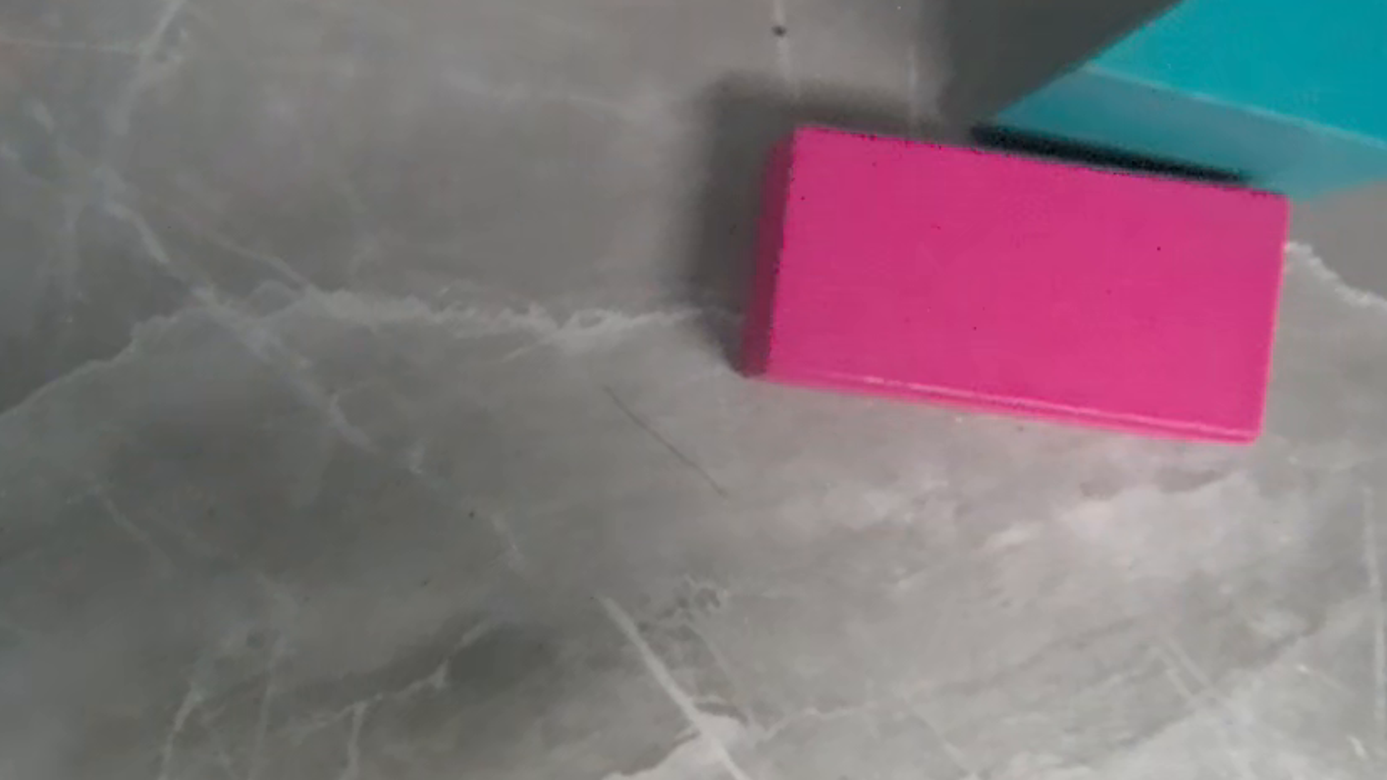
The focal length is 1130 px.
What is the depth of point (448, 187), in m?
0.151
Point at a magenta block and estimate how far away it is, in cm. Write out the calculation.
Location: (976, 279)
Edges: (759, 249), (1274, 320)
Apparent size = √((1274 − 759)² + (320 − 249)²) = 520 px
Physical size ≈ 6.3 cm
Distance = focal length × physical size ÷ apparent size = 1130 × 6.3 ÷ 520 = 13.7 cm
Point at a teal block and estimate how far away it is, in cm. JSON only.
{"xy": [1300, 76], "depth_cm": 12.1}
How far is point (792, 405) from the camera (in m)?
0.150
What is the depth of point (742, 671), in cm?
15.0
